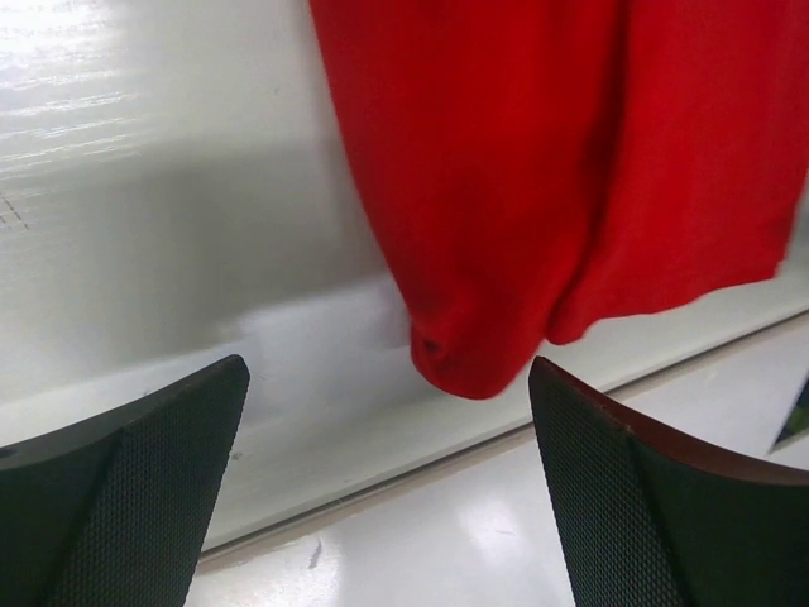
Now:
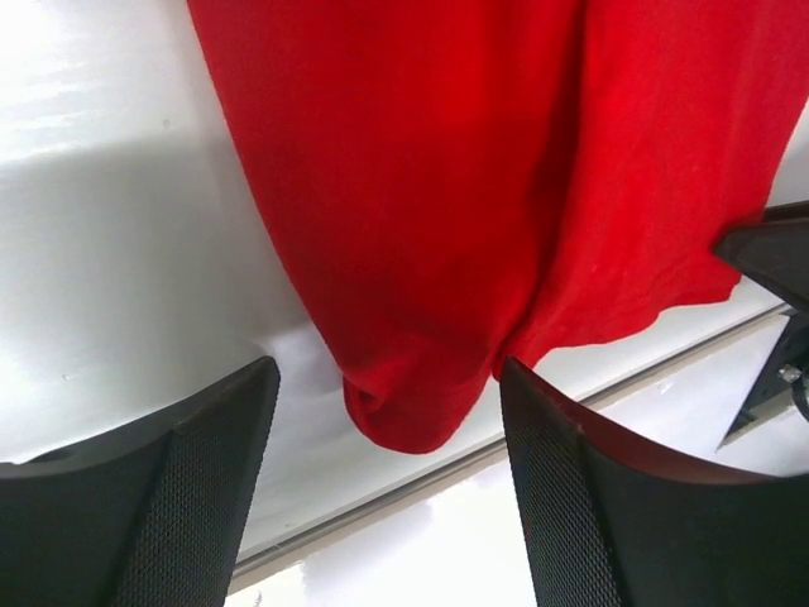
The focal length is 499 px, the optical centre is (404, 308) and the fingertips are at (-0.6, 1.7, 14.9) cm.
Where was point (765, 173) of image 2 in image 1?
[804, 153]
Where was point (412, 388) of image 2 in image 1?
[473, 340]
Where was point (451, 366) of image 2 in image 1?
[509, 322]
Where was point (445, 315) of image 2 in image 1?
[502, 274]
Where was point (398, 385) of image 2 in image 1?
[460, 338]
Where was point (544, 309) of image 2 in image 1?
[595, 270]
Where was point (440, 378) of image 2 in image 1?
[499, 332]
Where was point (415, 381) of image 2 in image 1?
[475, 333]
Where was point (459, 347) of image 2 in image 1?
[514, 304]
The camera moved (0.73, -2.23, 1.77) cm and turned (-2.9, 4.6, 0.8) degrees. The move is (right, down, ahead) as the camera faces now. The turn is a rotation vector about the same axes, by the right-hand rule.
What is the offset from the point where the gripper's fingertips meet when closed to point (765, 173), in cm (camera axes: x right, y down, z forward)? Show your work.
Same point in image 1: (804, 153)
Lens distortion: small
Without the rotation = (804, 153) rotated by (2.9, -4.6, -0.8) degrees = (746, 130)
Parallax in y = 130 − 173 = -43 px
Pixels from centre = 130 − 308 = -178 px
Depth = (focal length × move down − pixels from centre × move ahead) / parallax = (499 × (-2.23) − (-178) × 1.77) / (-43) = (-1112.77 − (-315.06)) / (-43) = -797.71 / (-43) = 18.6 cm
Right of the camera ≈ 13.7 cm
Down from the camera ≈ -5.1 cm
Offset = (right, down, depth) − fingertips = (13.7, -5.1, 18.6) − (-0.6, 1.7, 14.9) = (14.3, -6.8, 3.7) cm
Would the fingertips close on that exact spot? no
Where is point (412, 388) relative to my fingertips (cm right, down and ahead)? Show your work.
Same point in image 1: (473, 340)
Lens distortion: small
Without the rotation = (473, 340) rotated by (2.9, -4.6, -0.8) degrees = (433, 314)
Parallax in y = 314 − 388 = -74 px
Pixels from centre = 314 − 308 = 6 px
Depth = (focal length × move down − pixels from centre × move ahead) / parallax = (499 × (-2.23) − 6 × 1.77) / (-74) = (-1112.77 − 10.62) / (-74) = -1123.39 / (-74) = 15.2 cm
Right of the camera = (x − centre x) × depth / focal length = (412 − 404) × 15.2 / 499 = 0.2 cm
Down from the camera = (y − centre y) × depth / focal length = (388 − 308) × 15.2 / 499 = 2.4 cm
Offset = (right, down, depth) − fingertips = (0.2, 2.4, 15.2) − (-0.6, 1.7, 14.9) = (0.8, 0.7, 0.3) cm
Would the fingertips close on that exact spot? yes
